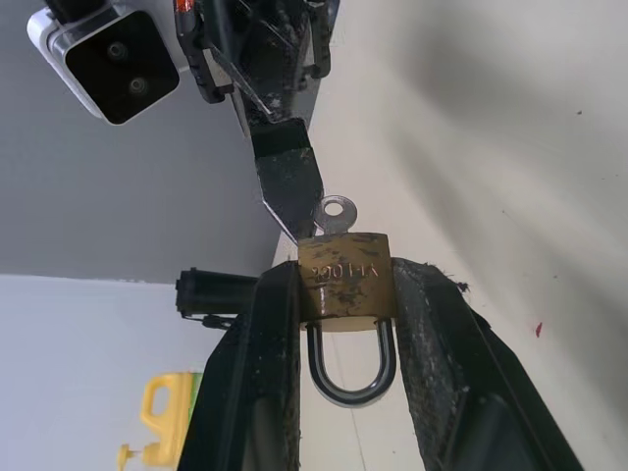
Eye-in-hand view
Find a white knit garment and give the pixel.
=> not visible
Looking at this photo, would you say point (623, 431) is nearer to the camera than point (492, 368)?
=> no
